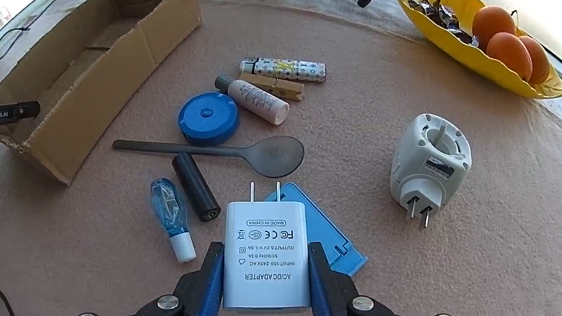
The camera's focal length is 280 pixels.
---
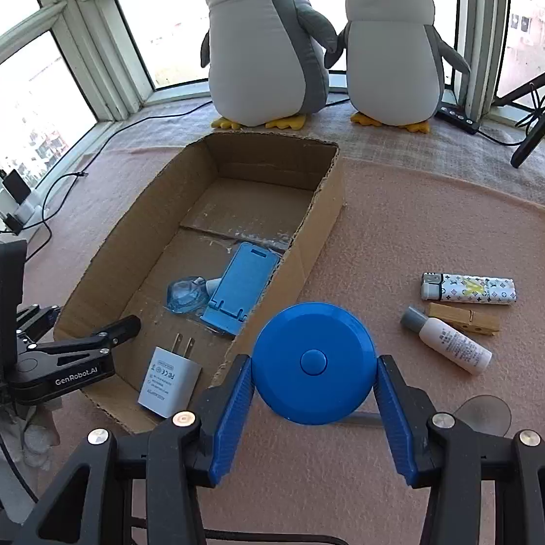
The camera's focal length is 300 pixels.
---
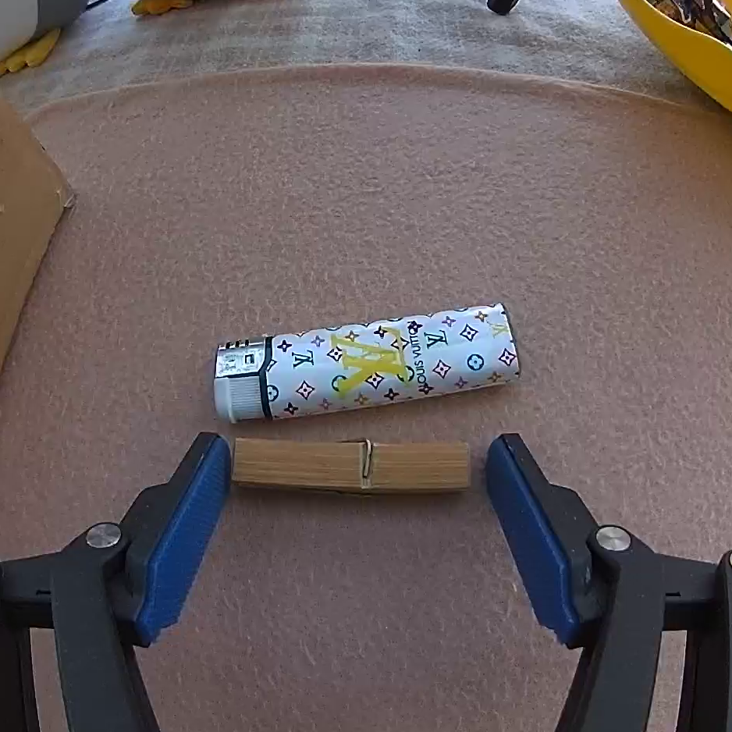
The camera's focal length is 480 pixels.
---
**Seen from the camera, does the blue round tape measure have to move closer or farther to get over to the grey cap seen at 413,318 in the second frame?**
farther

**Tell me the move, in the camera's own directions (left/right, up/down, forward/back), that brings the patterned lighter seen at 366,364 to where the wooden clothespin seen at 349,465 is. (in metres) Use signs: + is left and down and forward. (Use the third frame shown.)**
[+0.004, +0.023, -0.012]

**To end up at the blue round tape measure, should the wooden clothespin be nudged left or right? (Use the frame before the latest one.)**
left

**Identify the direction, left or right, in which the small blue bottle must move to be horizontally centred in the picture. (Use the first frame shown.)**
right

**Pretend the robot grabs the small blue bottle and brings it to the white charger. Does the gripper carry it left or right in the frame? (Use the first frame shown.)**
right

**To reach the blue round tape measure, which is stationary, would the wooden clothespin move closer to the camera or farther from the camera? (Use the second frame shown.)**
closer

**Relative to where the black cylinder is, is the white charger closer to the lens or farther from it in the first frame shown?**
closer

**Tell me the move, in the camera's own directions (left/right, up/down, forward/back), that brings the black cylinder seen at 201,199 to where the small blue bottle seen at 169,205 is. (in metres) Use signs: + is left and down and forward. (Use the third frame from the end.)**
[+0.018, +0.003, -0.013]

